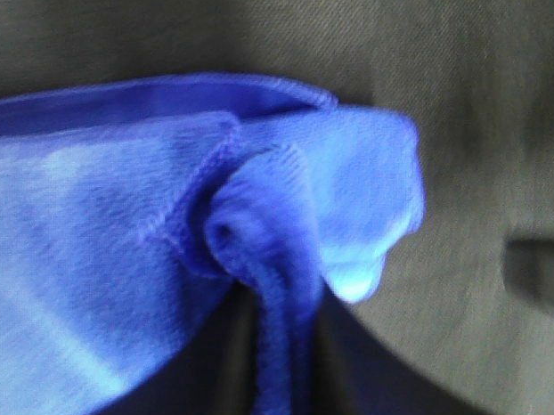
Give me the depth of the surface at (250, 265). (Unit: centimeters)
10.8
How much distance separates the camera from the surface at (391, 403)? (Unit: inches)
2.5
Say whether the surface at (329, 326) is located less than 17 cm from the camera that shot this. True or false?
true
